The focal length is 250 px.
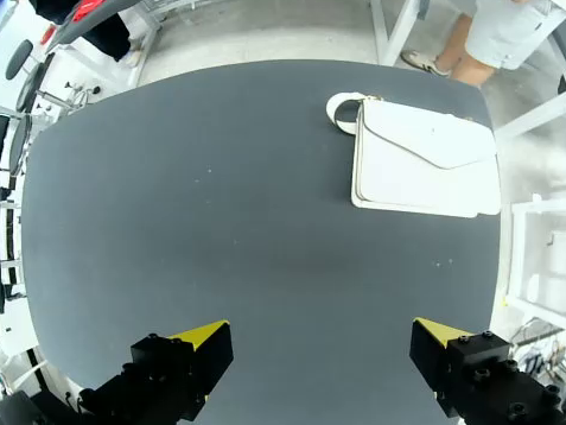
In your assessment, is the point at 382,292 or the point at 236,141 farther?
the point at 236,141

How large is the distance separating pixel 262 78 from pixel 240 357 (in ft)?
1.389

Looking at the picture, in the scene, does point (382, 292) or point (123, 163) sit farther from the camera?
point (123, 163)

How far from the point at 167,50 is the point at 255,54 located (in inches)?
26.09

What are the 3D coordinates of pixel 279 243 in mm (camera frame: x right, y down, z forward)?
(-5, 41, 330)

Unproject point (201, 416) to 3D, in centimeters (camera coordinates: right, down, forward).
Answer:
(-16.8, 36.2, 32.9)

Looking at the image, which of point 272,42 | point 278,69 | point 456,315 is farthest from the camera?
point 272,42

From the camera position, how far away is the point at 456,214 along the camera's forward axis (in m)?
0.269

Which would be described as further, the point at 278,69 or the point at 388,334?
the point at 278,69

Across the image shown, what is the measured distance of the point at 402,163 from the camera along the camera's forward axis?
249mm

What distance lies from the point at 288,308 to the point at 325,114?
0.897ft

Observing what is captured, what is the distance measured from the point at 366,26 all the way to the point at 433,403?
5.404 feet

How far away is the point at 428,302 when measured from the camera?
0.963 feet

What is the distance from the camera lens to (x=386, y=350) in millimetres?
297

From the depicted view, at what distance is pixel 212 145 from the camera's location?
355 millimetres

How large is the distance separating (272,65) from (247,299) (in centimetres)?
35.5

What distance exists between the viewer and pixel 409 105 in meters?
0.318

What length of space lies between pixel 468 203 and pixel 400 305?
165 millimetres

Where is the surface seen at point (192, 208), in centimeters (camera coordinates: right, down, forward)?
(-13.2, -0.7, 35.2)

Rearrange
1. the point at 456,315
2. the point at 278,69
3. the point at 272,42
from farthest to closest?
the point at 272,42 → the point at 278,69 → the point at 456,315

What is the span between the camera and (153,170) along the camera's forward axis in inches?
14.48

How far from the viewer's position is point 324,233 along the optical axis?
0.322 m

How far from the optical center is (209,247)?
13.53 inches
